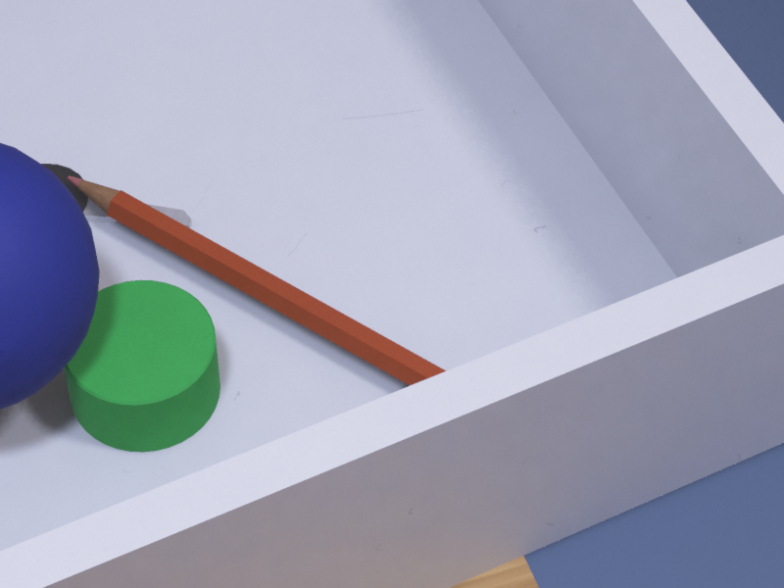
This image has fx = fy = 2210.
Input: 0.26 metres: is the cylinder @ [145, 367] farther than that from the camera? True or false?
Output: true
Input: In the actual world, the pencil @ [261, 284] is how far from the cylinder @ [145, 367] in metres? Just the number.
Output: 0.046
Input: Point [267, 242] to point [346, 337], how far in metres? Just the number.
Output: 0.046
Input: In three-dimensional space, how far apart are point [632, 400] and point [729, 343] in metres? Just the number.
Output: 0.026
Input: The pencil @ [261, 284]: more than 1 metre from the lens or not? True or false?
Output: false
